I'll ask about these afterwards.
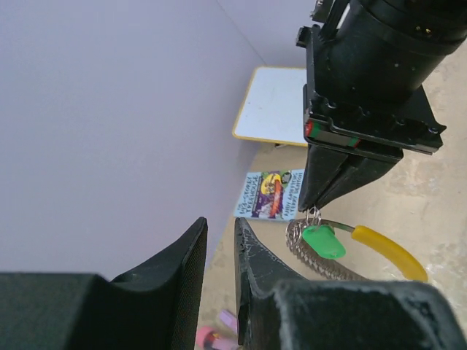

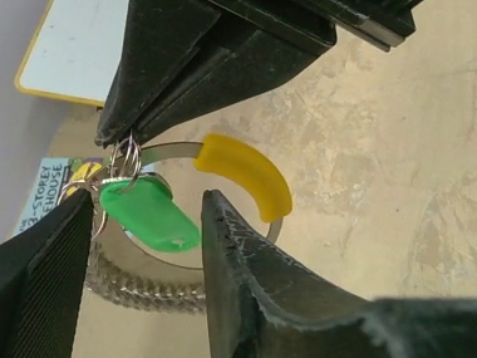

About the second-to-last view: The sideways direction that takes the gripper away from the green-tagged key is left.
